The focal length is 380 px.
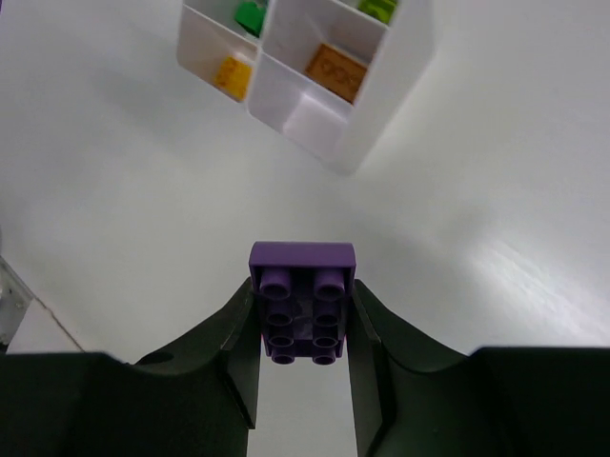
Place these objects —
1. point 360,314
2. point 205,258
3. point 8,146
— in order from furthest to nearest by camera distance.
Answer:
1. point 8,146
2. point 205,258
3. point 360,314

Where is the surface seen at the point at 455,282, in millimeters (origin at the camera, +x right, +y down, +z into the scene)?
(125, 43, 326)

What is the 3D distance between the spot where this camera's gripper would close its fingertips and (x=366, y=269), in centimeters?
21.2

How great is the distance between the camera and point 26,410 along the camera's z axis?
0.102ft

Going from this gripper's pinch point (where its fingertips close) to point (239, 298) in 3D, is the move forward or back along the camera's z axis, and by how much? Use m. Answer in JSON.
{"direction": "back", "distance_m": 0.031}

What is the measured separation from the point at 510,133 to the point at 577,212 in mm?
82

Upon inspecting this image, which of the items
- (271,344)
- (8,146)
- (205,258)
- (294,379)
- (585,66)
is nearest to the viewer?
(271,344)

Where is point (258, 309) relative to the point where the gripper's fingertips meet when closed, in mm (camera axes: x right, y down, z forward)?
(-15, 4, -26)

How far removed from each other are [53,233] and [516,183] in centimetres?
56.3

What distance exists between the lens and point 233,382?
0.268 ft

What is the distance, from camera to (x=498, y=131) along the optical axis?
31.4 cm

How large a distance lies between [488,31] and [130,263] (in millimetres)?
453

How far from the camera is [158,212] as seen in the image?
0.444m

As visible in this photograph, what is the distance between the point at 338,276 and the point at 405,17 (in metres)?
0.205

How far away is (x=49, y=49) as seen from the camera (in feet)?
1.700

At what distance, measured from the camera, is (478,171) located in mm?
319

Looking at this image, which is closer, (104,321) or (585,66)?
(585,66)

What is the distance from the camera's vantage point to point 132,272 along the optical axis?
458mm

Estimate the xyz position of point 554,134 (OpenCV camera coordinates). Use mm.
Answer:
(196, -80, 300)

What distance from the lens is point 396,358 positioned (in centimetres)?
7.2

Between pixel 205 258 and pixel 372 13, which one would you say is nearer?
pixel 372 13

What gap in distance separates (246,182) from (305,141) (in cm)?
7.8

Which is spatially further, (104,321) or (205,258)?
(104,321)

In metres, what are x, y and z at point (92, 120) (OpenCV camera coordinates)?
(-0.286, -0.147, 0.485)

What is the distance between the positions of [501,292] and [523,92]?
0.167 m

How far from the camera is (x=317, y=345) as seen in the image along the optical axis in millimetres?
137

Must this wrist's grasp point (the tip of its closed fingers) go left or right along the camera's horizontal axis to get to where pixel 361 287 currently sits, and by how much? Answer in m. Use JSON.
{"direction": "right", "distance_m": 0.020}
